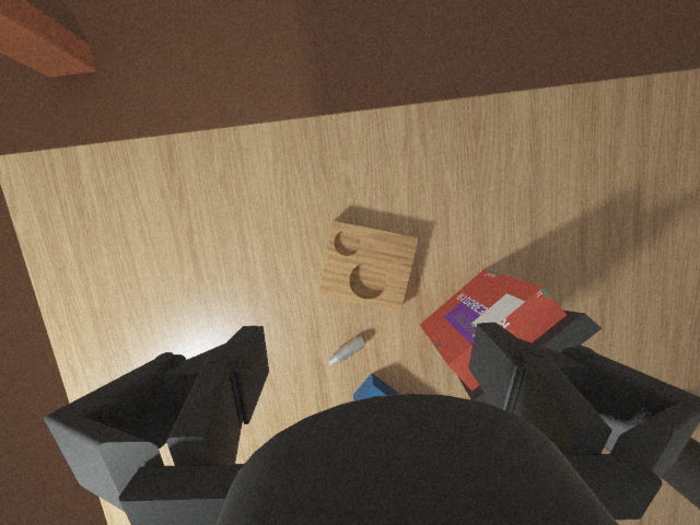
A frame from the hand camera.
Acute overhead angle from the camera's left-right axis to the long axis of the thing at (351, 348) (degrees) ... 37
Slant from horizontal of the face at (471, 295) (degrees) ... 90
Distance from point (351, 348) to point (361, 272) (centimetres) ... 9.4
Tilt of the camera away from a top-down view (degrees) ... 9
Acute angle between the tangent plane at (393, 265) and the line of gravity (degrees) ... 90
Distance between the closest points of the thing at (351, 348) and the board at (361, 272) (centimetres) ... 4.4
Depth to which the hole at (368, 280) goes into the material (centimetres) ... 1.0
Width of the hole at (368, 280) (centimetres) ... 4.5
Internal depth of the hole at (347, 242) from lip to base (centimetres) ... 0.6
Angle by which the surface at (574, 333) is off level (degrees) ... 20
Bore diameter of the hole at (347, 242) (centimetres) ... 3.0
